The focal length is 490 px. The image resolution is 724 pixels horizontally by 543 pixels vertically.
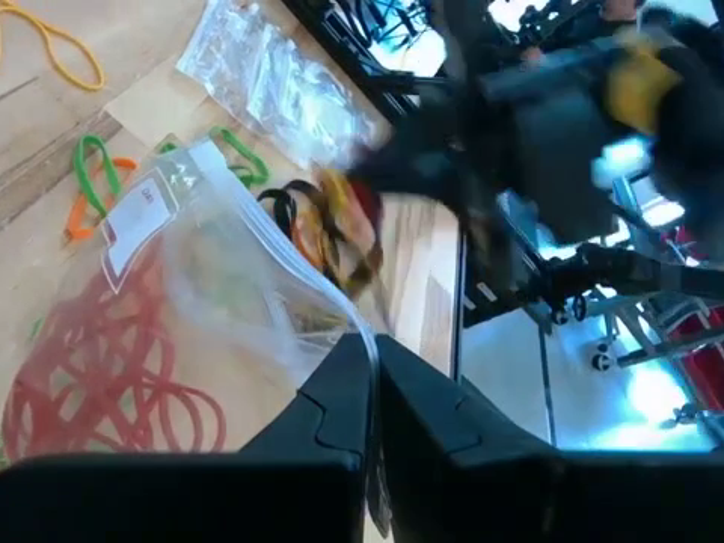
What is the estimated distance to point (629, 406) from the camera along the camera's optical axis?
12.825 ft

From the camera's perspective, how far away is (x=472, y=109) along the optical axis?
0.249 m

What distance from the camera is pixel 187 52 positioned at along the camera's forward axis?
0.426 meters

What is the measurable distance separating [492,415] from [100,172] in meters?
0.315

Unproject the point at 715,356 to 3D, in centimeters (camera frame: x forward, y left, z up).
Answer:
(359.4, -247.9, -60.2)

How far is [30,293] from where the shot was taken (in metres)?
0.244

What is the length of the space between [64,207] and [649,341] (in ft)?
12.933

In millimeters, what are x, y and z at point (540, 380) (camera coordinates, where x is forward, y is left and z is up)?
(2896, -1026, -634)

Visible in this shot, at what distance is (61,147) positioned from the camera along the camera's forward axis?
0.293 metres

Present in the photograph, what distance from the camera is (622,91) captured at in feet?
0.824

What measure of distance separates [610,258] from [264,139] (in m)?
0.624

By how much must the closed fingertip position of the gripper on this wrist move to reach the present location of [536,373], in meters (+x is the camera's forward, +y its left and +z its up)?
(2.793, -1.001, -0.572)

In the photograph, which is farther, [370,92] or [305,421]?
[370,92]

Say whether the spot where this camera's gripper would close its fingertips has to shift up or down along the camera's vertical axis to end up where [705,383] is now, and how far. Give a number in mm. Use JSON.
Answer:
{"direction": "down", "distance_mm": 786}

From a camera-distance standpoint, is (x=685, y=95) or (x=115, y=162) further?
(x=115, y=162)

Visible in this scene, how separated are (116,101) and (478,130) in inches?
10.20

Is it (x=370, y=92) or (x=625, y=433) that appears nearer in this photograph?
(x=370, y=92)

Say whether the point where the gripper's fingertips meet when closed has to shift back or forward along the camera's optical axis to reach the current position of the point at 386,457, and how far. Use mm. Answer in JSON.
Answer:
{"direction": "back", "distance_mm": 24}

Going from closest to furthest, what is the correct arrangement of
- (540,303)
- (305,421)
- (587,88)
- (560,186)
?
(305,421) → (560,186) → (587,88) → (540,303)

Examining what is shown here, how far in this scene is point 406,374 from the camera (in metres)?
0.083

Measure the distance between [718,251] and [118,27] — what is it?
42.8cm

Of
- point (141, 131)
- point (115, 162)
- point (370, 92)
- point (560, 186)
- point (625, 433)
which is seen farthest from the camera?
point (625, 433)

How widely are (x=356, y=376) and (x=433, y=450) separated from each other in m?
0.022

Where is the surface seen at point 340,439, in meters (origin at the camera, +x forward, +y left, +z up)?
(0.061, 0.003, -0.021)

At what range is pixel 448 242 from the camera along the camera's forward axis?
2.223ft

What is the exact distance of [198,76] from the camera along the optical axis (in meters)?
0.423

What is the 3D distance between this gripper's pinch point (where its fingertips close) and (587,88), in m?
0.209
